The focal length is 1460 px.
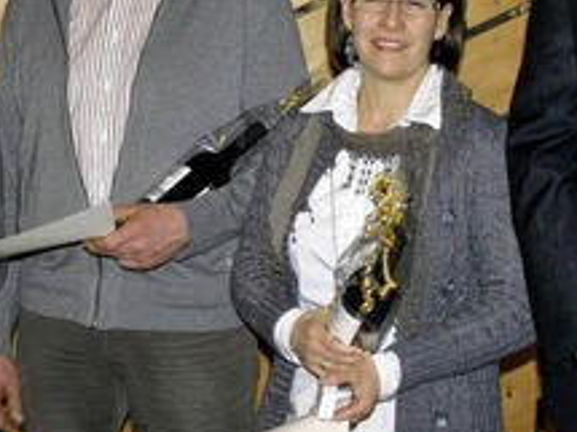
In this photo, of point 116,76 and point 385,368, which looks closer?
point 385,368

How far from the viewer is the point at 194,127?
2.75m

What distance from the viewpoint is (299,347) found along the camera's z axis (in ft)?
7.83

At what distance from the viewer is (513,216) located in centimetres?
226

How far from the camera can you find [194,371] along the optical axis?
2.77 m

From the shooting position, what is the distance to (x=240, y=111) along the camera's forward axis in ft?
9.13

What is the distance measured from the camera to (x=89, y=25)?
2821 mm

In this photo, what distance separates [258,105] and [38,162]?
441mm

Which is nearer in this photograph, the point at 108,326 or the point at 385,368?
the point at 385,368

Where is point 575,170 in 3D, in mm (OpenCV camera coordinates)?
(424, -69, 2200)

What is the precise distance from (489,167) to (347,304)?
0.33 m

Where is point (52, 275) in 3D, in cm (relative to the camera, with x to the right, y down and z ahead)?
(-45, 11, 280)

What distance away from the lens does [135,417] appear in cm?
283

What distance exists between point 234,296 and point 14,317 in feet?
1.93

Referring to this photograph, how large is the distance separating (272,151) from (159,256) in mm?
295

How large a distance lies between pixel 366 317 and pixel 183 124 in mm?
633

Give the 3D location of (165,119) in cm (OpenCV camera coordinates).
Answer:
(-23, -18, 275)

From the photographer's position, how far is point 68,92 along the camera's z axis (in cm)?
279

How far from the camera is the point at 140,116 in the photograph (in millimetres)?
2753

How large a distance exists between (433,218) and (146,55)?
693 mm
